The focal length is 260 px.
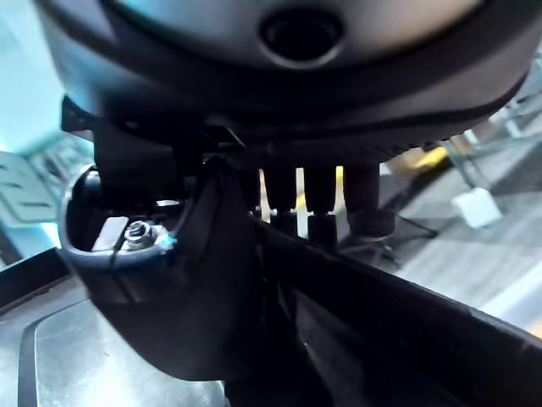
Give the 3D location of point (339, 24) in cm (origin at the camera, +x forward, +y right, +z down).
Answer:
(4.1, 1.0, -3.0)

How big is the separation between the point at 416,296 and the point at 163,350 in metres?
0.068

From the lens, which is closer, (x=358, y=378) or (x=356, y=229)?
(x=358, y=378)

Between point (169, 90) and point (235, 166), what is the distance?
36 millimetres

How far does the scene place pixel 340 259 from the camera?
7.0cm

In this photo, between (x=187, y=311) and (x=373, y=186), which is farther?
(x=373, y=186)

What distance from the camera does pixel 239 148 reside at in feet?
0.227

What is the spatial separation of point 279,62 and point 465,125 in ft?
0.153

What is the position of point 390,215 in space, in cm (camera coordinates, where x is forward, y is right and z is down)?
(12.2, 5.5, 0.4)

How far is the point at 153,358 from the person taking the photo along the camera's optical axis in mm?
73

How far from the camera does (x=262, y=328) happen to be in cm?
8.3

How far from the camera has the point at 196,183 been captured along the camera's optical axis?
62 millimetres

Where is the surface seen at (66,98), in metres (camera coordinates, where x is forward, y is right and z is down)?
(0.058, -0.048, -0.025)

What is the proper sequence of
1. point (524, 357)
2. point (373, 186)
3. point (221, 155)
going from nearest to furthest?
point (524, 357) → point (221, 155) → point (373, 186)

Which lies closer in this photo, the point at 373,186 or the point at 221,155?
the point at 221,155

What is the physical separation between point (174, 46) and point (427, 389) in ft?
0.294

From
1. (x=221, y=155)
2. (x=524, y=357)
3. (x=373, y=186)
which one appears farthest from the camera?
(x=373, y=186)

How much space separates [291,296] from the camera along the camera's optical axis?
3.28 inches

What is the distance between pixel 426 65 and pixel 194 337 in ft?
0.275

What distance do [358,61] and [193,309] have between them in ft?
0.222

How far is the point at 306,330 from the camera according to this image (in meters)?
0.080

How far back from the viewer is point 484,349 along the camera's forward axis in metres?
0.050

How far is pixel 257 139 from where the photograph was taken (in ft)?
0.201
